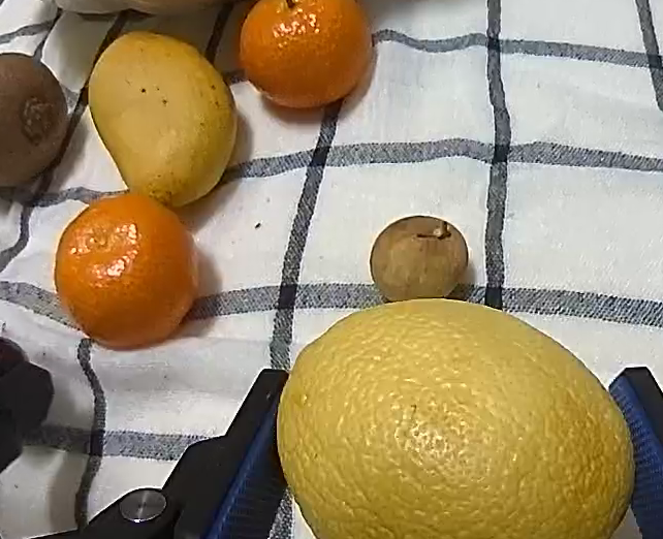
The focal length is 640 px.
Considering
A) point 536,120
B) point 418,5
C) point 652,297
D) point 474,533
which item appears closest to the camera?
point 474,533

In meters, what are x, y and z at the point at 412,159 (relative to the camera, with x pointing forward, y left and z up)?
(0.210, -0.027, 0.037)

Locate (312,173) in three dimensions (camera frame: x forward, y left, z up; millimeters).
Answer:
(217, 7, 32)

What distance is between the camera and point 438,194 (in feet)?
0.659

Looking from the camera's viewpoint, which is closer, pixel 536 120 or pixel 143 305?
pixel 143 305

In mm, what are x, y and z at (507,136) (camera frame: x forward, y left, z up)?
(204, -59, 44)

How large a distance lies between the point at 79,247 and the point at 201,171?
1.88 inches

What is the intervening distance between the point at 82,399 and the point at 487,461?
150 millimetres

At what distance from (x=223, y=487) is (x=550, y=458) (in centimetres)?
4.6

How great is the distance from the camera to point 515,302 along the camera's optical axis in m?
0.178

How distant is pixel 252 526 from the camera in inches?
3.53

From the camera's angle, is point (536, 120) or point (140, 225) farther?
point (536, 120)

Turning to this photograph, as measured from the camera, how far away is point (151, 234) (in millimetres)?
178

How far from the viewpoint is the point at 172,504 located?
8.3 cm

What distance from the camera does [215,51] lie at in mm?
260

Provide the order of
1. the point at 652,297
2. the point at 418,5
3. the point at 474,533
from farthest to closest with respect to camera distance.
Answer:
the point at 418,5, the point at 652,297, the point at 474,533

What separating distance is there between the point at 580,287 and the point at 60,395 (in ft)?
0.544

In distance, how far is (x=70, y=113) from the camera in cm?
26.0

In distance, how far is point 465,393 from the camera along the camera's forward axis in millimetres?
87

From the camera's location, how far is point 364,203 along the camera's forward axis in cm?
20.6

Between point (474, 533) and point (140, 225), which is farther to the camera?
point (140, 225)

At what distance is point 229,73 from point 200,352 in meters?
0.122

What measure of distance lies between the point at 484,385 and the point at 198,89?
0.157 m
